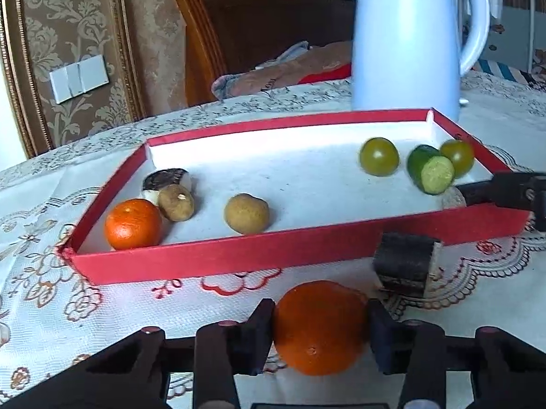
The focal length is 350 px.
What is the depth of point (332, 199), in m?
0.27
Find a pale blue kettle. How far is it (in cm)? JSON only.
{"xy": [410, 61], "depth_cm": 37.5}
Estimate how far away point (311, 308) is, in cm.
13.0
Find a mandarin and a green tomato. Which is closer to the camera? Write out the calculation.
Mandarin: pixel (319, 324), depth ≈ 12.6 cm
Green tomato: pixel (379, 155), depth ≈ 28.4 cm
Compare the depths: 12.6 < 28.4
Closer: mandarin
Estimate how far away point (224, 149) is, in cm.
34.8
